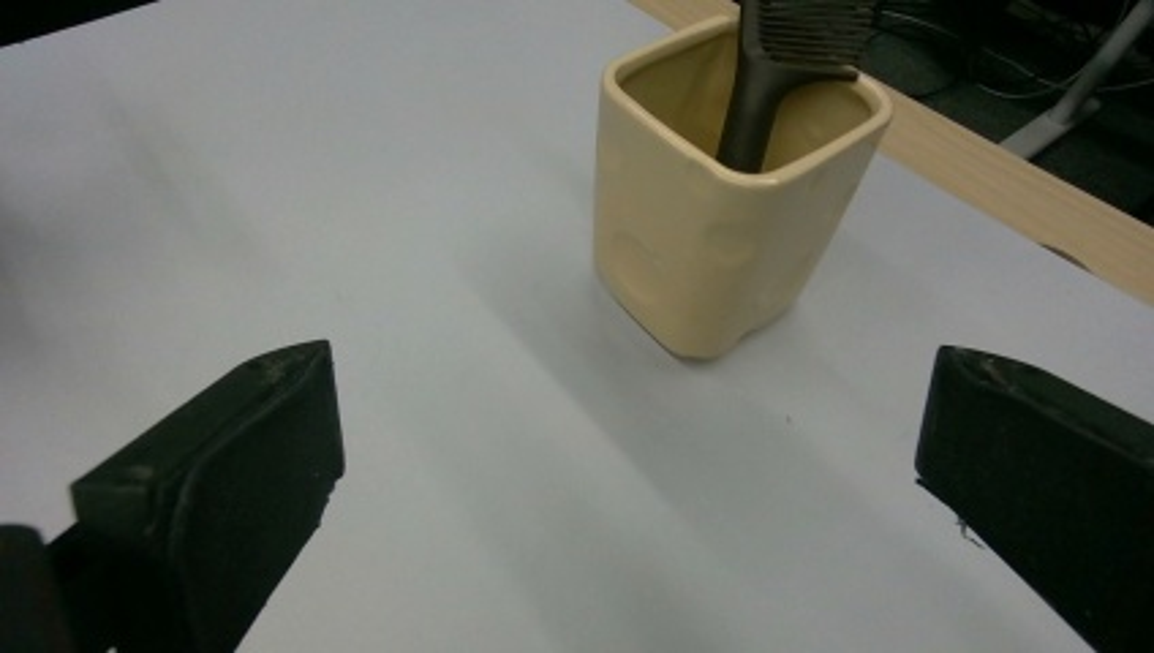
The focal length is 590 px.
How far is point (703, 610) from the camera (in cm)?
21.0
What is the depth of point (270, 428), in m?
0.068
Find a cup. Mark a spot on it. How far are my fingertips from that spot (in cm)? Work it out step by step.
Where the fingertips would meet: at (622, 360), depth ≈ 11.2 cm
Cup: at (711, 232), depth ≈ 19.6 cm
Ahead = object depth - fingertip depth = 19.6 - 11.2 = 8.4 cm
Right of the fingertips ≈ 3.6 cm
Down from the fingertips ≈ -3.7 cm
Straight-line distance = sqrt(ahead^2 + right^2 + down^2) = sqrt(8.4^2 + 3.6^2 + (-3.7)^2) = 9.9 cm
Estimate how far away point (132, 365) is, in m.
0.266
